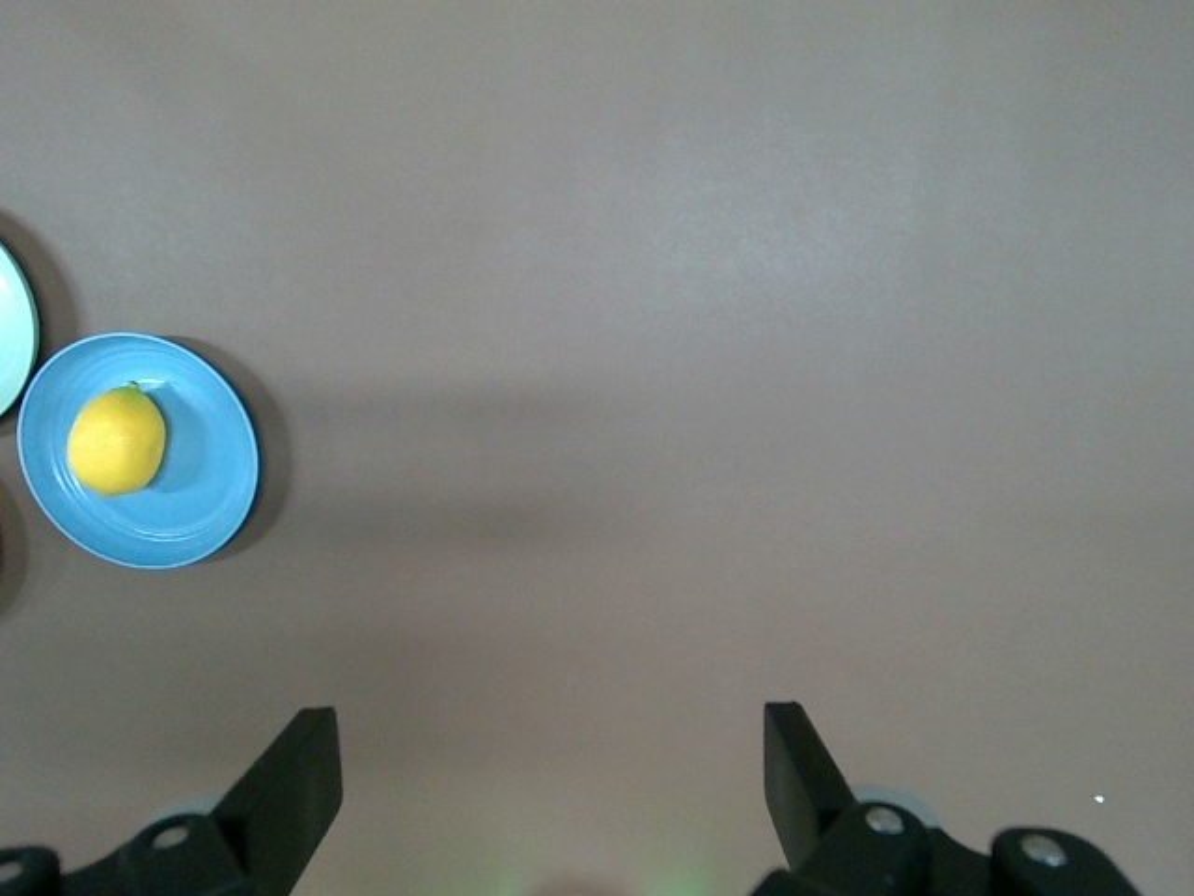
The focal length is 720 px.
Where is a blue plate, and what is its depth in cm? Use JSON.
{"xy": [159, 527], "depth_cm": 60.8}
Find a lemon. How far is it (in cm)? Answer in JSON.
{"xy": [118, 434], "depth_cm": 54.8}
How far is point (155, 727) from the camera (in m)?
0.659
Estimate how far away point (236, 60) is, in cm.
54.8
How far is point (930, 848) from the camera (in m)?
0.099
